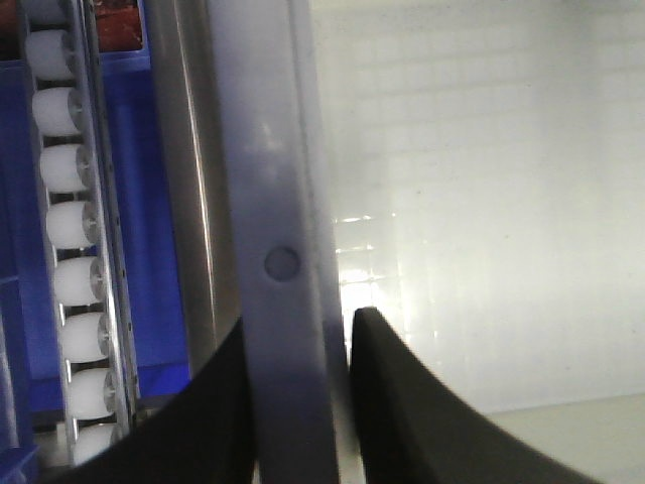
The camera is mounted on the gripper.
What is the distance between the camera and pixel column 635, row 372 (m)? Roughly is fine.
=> About 0.30 m
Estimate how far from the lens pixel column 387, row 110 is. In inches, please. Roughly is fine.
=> About 11 in
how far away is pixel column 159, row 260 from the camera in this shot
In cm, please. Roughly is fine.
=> About 78 cm
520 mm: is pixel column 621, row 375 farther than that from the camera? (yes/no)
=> No
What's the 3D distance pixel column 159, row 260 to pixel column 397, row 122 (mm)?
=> About 583 mm
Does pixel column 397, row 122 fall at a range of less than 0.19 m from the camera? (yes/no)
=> No
